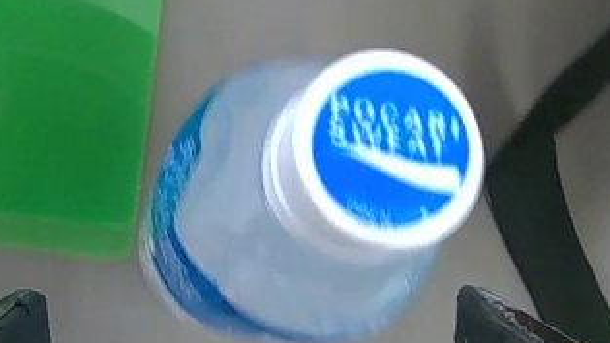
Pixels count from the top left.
Prompt: will need to grip the blue label at (392,140), how wide is it
Response: Approx. 24 mm

Prompt: The blue label at (392,140) and the bottle at (314,185): distance?
Response: Approx. 13 mm

Prompt: Estimate depth: the blue label at (392,140).
Response: Approx. 110 mm

